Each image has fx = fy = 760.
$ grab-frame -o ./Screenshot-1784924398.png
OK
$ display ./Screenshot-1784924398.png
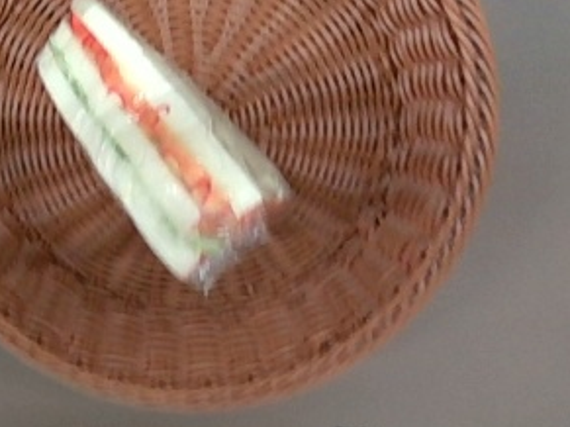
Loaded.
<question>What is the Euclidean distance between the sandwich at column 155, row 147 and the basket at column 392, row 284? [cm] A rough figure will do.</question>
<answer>16</answer>
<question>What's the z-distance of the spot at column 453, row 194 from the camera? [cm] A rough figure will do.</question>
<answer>39</answer>
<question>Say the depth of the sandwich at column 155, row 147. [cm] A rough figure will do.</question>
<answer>31</answer>
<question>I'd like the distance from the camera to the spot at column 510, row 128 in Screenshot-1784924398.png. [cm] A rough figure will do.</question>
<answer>44</answer>
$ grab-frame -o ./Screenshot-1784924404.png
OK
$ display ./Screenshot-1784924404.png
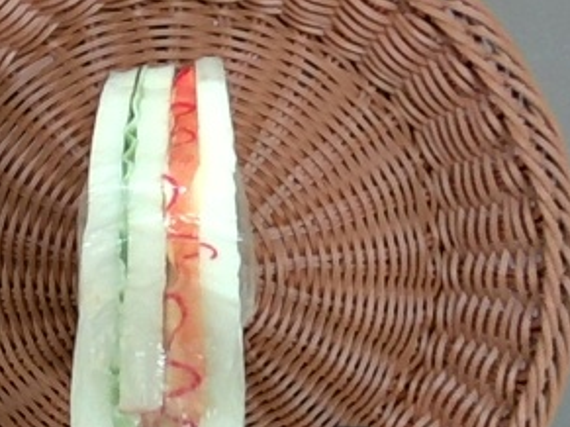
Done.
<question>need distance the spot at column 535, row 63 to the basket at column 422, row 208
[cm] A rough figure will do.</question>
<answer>8</answer>
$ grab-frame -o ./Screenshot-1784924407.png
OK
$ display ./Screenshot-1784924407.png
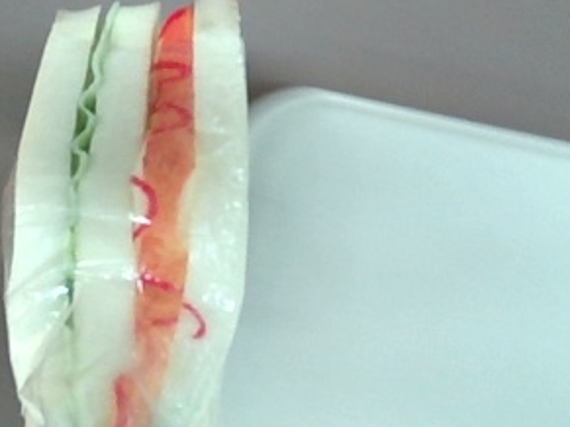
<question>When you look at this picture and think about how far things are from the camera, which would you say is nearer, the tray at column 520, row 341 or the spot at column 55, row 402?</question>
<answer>spot at column 55, row 402</answer>
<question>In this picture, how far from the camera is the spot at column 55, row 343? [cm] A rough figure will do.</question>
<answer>13</answer>
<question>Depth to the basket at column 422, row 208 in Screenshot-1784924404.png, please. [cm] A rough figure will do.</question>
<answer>33</answer>
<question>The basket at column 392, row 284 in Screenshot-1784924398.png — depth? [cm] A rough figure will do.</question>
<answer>41</answer>
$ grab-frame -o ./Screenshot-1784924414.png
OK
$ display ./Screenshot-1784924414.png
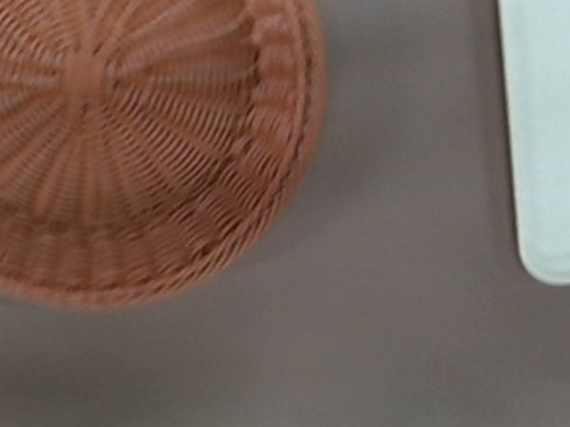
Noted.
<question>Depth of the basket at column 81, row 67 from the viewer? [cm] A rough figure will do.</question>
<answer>48</answer>
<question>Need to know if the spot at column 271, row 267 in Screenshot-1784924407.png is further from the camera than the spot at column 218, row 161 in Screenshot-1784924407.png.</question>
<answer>yep</answer>
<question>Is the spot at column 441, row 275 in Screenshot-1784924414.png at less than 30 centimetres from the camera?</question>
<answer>nope</answer>
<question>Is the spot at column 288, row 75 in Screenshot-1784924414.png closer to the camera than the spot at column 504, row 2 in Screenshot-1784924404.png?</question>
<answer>nope</answer>
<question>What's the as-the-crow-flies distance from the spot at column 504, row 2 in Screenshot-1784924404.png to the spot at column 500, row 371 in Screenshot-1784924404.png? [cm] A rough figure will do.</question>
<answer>15</answer>
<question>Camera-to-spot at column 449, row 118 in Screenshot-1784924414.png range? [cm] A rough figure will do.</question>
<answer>53</answer>
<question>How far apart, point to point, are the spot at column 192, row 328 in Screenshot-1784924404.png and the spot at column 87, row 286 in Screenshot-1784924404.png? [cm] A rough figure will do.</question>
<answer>4</answer>
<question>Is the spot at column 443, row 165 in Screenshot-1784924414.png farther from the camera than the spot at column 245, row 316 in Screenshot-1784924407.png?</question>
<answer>yep</answer>
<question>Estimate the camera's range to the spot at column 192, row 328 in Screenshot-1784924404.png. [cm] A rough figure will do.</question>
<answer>22</answer>
